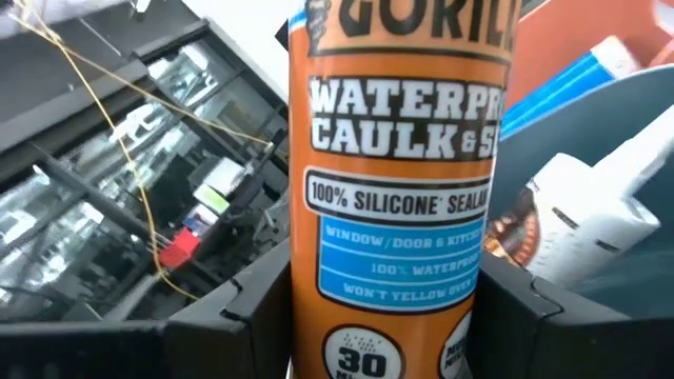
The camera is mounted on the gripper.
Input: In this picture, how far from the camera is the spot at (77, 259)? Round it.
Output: Close to 287 centimeters.
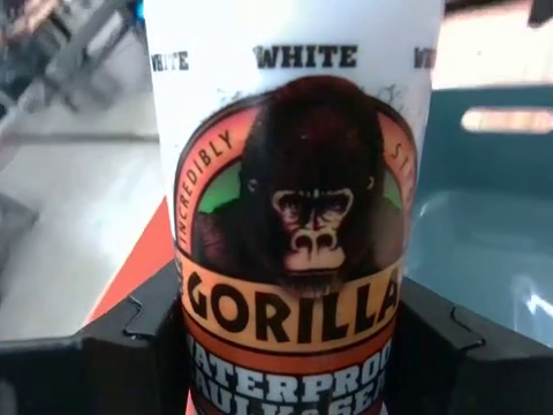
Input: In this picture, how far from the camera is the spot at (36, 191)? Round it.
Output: Close to 295 centimeters.
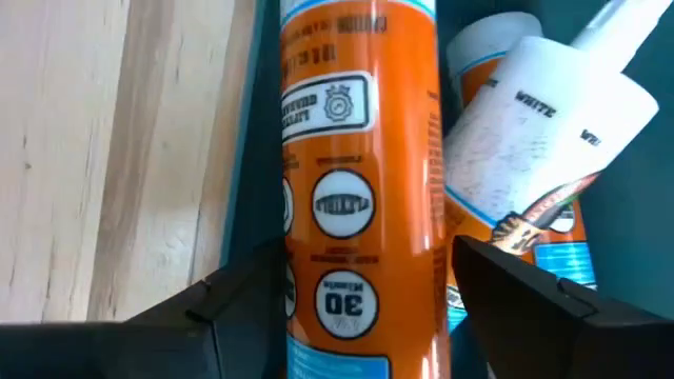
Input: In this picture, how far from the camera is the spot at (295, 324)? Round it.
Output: Close to 9 centimeters.
